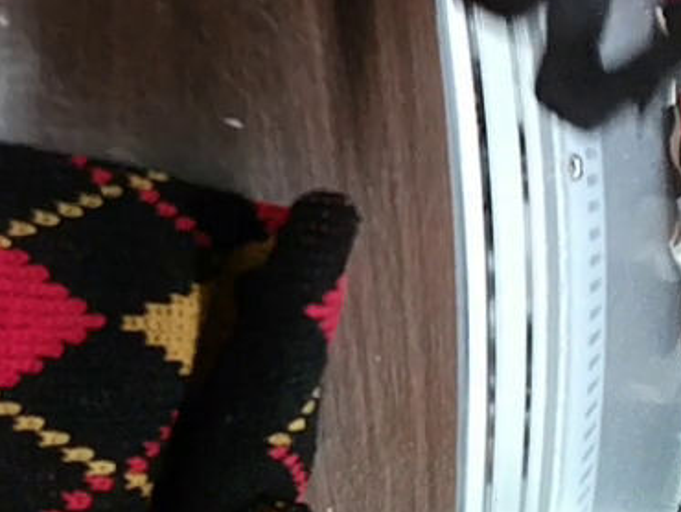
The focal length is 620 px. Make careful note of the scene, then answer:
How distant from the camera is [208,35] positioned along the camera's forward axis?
0.099 m

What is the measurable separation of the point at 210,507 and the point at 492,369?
0.125 m

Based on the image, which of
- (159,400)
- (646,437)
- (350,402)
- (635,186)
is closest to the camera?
(159,400)

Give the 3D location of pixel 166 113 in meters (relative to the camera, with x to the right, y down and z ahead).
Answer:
(-0.027, -0.023, 0.094)

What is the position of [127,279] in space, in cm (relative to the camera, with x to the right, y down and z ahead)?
(-2.7, 0.3, 7.5)

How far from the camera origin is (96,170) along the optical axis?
0.076 metres

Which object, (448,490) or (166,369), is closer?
(166,369)

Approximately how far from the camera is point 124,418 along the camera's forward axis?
0.231 ft

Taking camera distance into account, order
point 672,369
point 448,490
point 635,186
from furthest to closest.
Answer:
point 672,369, point 635,186, point 448,490

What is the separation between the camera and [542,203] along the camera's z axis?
0.684ft

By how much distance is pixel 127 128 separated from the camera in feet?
0.290

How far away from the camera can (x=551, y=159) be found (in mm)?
215

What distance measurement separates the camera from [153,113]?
9.2cm

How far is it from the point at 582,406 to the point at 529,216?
105mm

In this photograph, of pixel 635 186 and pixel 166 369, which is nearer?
pixel 166 369

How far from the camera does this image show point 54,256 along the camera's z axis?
6.8cm

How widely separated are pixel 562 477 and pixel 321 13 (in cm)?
21.3

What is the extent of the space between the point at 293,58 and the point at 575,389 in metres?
0.191

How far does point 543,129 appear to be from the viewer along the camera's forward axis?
8.31 inches

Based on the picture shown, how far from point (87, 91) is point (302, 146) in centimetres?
4.6

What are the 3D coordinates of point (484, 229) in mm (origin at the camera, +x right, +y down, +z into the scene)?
(42, -7, 177)

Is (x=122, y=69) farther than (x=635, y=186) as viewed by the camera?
No
